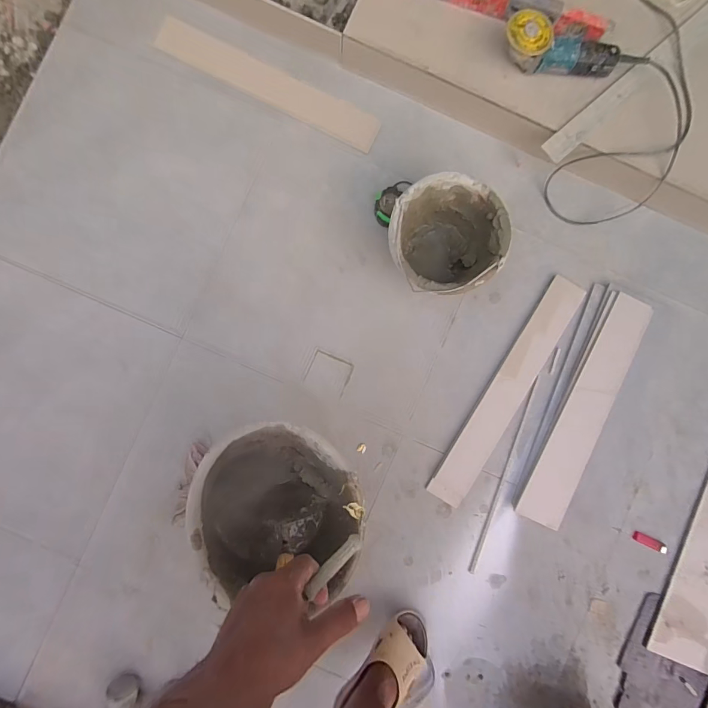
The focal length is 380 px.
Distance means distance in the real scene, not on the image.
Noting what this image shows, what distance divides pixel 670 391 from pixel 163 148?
1.426m

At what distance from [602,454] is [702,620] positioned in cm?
51.7

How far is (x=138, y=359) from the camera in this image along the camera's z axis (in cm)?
91.2

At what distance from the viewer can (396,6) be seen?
853 mm

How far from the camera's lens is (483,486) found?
3.099 feet

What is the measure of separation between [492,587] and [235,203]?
1.139 meters

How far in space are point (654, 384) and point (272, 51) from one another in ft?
4.288

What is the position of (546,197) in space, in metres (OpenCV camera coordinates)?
(0.484, -0.394, 0.951)

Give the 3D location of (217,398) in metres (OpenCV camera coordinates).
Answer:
(-0.341, 0.112, 0.946)

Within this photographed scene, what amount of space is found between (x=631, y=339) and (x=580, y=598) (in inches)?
26.03

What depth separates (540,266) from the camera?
3.127 feet

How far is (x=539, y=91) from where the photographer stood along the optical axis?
0.874m

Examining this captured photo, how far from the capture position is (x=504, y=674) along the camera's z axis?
948 millimetres

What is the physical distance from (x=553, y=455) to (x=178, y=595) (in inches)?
38.75

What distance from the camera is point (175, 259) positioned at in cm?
92.6

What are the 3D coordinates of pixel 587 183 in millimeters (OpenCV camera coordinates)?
(563, -410, 910)

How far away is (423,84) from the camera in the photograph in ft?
3.134

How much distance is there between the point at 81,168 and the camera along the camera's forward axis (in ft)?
3.029
